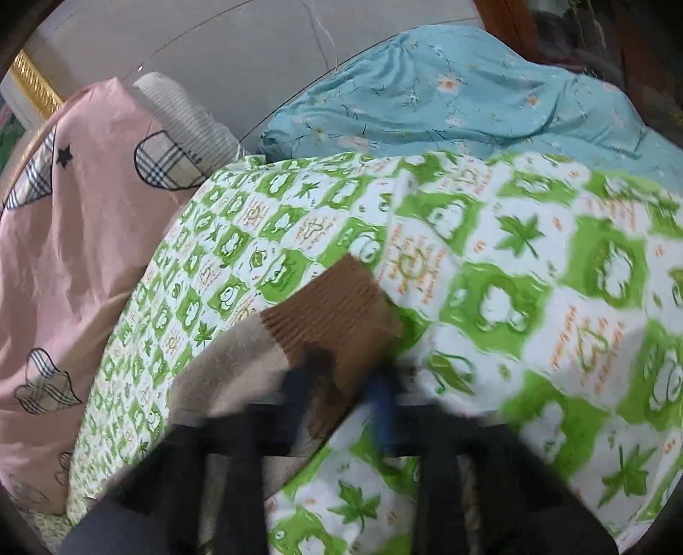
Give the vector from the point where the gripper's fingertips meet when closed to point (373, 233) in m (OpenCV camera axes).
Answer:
(0.020, -0.066, 0.025)

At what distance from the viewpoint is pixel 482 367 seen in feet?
0.291

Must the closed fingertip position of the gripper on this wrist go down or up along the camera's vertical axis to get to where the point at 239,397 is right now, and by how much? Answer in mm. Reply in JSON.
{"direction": "down", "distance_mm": 32}

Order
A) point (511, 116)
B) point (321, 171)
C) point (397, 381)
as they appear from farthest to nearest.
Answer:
point (511, 116)
point (321, 171)
point (397, 381)

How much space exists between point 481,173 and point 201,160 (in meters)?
0.441

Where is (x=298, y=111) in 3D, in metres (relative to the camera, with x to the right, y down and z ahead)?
(-0.111, -0.475, 0.613)

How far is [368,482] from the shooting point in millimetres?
90

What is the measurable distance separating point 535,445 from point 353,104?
30.93 inches

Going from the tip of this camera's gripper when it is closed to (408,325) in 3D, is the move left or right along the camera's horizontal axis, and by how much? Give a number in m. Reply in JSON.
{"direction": "right", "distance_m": 0.031}

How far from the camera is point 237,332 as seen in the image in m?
0.142

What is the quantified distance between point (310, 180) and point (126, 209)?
1.198ft

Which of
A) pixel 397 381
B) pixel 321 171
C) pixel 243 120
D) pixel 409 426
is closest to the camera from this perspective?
pixel 409 426

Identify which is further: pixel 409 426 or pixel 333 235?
pixel 333 235

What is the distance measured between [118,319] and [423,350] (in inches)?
19.19

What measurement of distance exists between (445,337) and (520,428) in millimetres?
51

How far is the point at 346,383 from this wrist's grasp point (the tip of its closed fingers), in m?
0.020

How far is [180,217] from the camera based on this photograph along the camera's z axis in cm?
35.5

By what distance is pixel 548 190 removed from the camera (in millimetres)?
106

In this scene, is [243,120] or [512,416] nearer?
[512,416]

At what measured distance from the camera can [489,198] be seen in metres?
0.125

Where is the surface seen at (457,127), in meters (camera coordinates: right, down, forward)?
(0.328, -0.434, 0.585)

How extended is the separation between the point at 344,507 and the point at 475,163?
214mm

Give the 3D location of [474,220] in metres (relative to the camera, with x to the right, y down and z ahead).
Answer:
(0.071, -0.033, 0.123)

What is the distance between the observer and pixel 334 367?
0.367ft

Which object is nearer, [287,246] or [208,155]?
[287,246]

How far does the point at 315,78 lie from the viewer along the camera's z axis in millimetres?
805

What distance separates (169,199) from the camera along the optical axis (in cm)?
38.3
